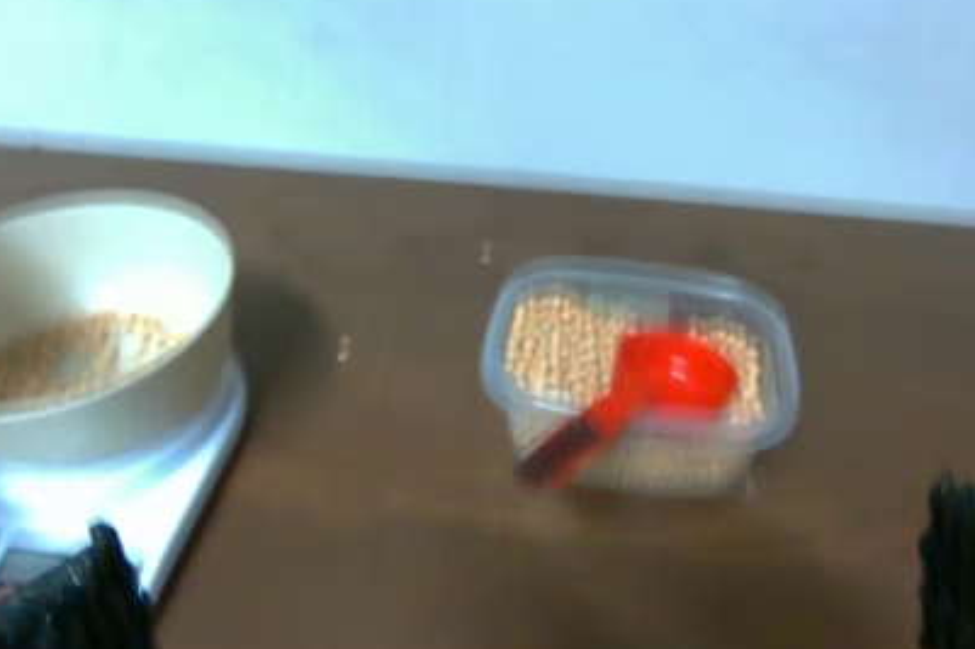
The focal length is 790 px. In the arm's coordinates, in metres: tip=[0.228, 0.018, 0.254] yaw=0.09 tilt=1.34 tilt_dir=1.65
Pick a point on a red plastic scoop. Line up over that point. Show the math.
Red plastic scoop: at (677, 377)
Spot straight below the gripper: below the picture
Error right in the picture ≈ 0.096 m
Error up in the picture ≈ 0.247 m
Picture right, in the arm's axes = (cos(yaw), sin(yaw)) = (cos(0.09), sin(0.09)) = (0.996, 0.090)
Picture up, in the arm's axes = (-sin(yaw), cos(yaw)) = (-0.090, 0.996)
Move = error right · picture right + error up · picture up = 0.096 · (0.996, 0.090) + 0.247 · (-0.090, 0.996) = (0.073, 0.255) m
Target = tip + move = (0.228, 0.018) + (0.073, 0.255) = (0.301, 0.273) m
Distance to move = √(0.073² + 0.255²) = 0.265 m
Lined up already (within 0.02 m)? 0.265 ≥ 0.02, so no
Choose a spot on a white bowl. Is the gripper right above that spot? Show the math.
White bowl: at (83, 254)
Spot straight below the gripper: below the picture
Error right in the picture ≈ -0.237 m
Error up in the picture ≈ 0.315 m
Picture right, in the arm's axes = (cos(yaw), sin(yaw)) = (cos(0.09), sin(0.09)) = (0.996, 0.090)
Picture up, in the arm's axes = (-sin(yaw), cos(yaw)) = (-0.090, 0.996)
Move = error right · picture right + error up · picture up = -0.237 · (0.996, 0.090) + 0.315 · (-0.090, 0.996) = (-0.264, 0.292) m
Target = tip + move = (0.228, 0.018) + (-0.264, 0.292) = (-0.036, 0.310) m
Distance to move = √((-0.264)² + 0.292²) = 0.394 m
Lined up (within 0.02 m)? 0.394 ≥ 0.02, so no
